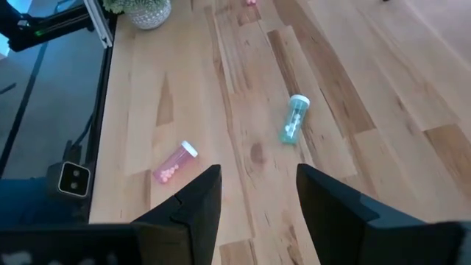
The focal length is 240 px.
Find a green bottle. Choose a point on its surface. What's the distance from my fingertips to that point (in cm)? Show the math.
Where the fingertips would meet: at (262, 173), depth ≈ 10.9 cm
Green bottle: at (294, 118), depth ≈ 31.6 cm
Ahead = object depth - fingertip depth = 31.6 - 10.9 = 20.7 cm
Right of the fingertips ≈ 6.2 cm
Down from the fingertips ≈ -3.7 cm
Straight-line distance = sqrt(ahead^2 + right^2 + down^2) = sqrt(20.7^2 + 6.2^2 + (-3.7)^2) = 21.9 cm
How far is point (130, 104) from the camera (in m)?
0.41
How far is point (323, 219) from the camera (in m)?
0.08
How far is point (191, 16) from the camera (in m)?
0.49
